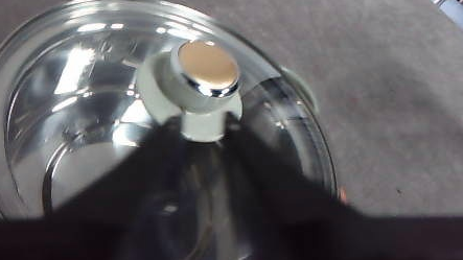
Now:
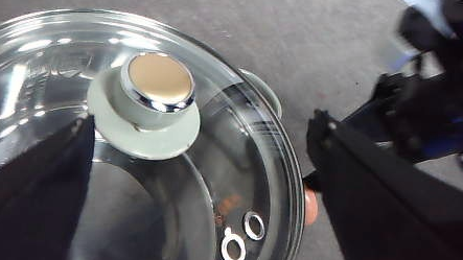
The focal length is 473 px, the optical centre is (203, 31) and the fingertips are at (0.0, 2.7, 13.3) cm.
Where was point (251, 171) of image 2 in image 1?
[285, 164]
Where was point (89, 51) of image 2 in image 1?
[134, 39]
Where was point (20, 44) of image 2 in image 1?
[76, 25]
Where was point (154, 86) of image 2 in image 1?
[202, 71]
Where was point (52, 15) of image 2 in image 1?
[105, 1]
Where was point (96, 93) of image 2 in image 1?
[145, 76]
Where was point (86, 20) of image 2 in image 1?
[136, 8]
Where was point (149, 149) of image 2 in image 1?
[194, 131]
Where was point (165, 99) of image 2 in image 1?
[212, 85]
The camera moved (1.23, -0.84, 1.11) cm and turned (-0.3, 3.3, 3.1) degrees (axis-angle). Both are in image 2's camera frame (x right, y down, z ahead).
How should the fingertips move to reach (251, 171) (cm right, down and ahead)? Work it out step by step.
Same point in image 1: (285, 164)
Lens distortion: small
With the camera's turn undone = (285, 164) rotated by (0.3, -3.3, -3.1) degrees = (264, 156)
Parallax in y = 156 - 171 = -15 px
Pixels from centre = 156 - 31 = 125 px
Depth = (focal length * move down - pixels from centre * move ahead) / parallax = (473 * (-0.84) - 125 * 1.11) / (-15) = (-397.32 - 138.75) / (-15) = -536.07 / (-15) = 35.7 cm
Right of the camera = (x - centre x) * depth / focal length = (251 - 203) * 35.7 / 473 = 3.6 cm
Down from the camera = (y - centre y) * depth / focal length = (171 - 31) * 35.7 / 473 = 10.6 cm
From the fingertips = (right, down, depth) - fingertips = (3.6, 10.6, 35.7) - (0.0, 2.7, 13.3) = (3.6, 7.9, 22.4) cm
Between the fingers? no
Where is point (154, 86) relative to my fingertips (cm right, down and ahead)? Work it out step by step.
Same point in image 1: (202, 71)
Lens distortion: small
With the camera's turn undone = (202, 71) rotated by (0.3, -3.3, -3.1) degrees = (177, 69)
Parallax in x = 177 - 154 = 23 px
Pixels from centre = 177 - 203 = -26 px
Depth = (focal length * move right - pixels from centre * move ahead) / parallax = (473 * 1.23 - (-26) * 1.11) / 23 = (581.79 - (-28.86)) / 23 = 610.65 / 23 = 26.6 cm
Right of the camera = (x - centre x) * depth / focal length = (154 - 203) * 26.6 / 473 = -2.8 cm
Down from the camera = (y - centre y) * depth / focal length = (86 - 31) * 26.6 / 473 = 3.1 cm
From the fingertips = (right, down, depth) - fingertips = (-2.8, 3.1, 26.6) - (0.0, 2.7, 13.3) = (-2.8, 0.4, 13.3) cm
Between the fingers? no
